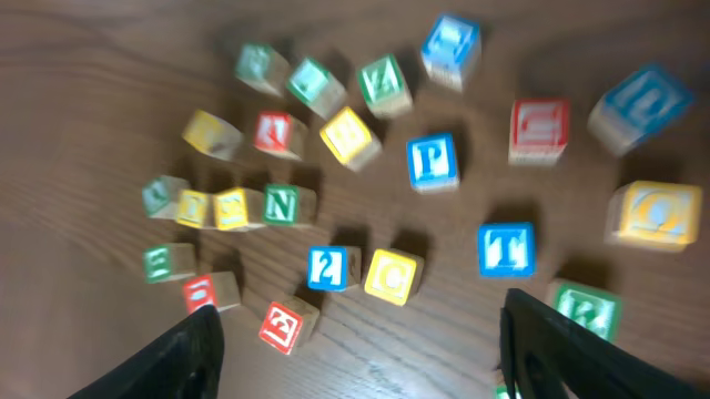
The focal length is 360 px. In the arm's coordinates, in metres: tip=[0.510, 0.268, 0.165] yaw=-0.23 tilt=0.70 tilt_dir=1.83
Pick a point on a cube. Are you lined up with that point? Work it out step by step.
Cube: pixel (645, 104)
Spot straight below the gripper: (441, 287)
Offset right in the image ≈ 0.118 m
Offset up in the image ≈ 0.104 m
Image right, in the arm's axes = (cos(yaw), sin(yaw)) = (cos(-0.23), sin(-0.23)) = (0.974, -0.228)
Image up, in the arm's axes = (-sin(yaw), cos(yaw)) = (0.228, 0.974)
Move = offset right × image right + offset up × image up = 0.118 × (0.974, -0.228) + 0.104 × (0.228, 0.974) = (0.139, 0.074) m
Target = tip + move = (0.510, 0.268) + (0.139, 0.074) = (0.649, 0.342) m
Length of the move = √(0.139² + 0.074²) = 0.157 m
Lined up (within 0.02 m)? 0.157 ≥ 0.02, so no
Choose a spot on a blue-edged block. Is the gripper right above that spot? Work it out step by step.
Blue-edged block: pixel (506, 238)
Spot straight below the gripper: (441, 287)
Offset right in the image ≈ 0.043 m
Offset up in the image ≈ 0.032 m
Image right, in the arm's axes = (cos(yaw), sin(yaw)) = (cos(-0.23), sin(-0.23)) = (0.974, -0.228)
Image up, in the arm's axes = (-sin(yaw), cos(yaw)) = (0.228, 0.974)
Move = offset right × image right + offset up × image up = 0.043 × (0.974, -0.228) + 0.032 × (0.228, 0.974) = (0.049, 0.021) m
Target = tip + move = (0.510, 0.268) + (0.049, 0.021) = (0.559, 0.289) m
Length of the move = √(0.049² + 0.021²) = 0.053 m
Lined up (within 0.02 m)? 0.053 ≥ 0.02, so no
